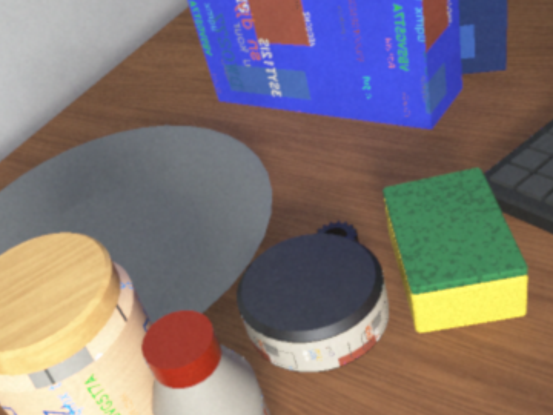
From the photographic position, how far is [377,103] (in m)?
0.55

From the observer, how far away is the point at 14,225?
545 mm

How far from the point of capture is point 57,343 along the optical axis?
0.26 meters

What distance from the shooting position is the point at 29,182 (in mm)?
573
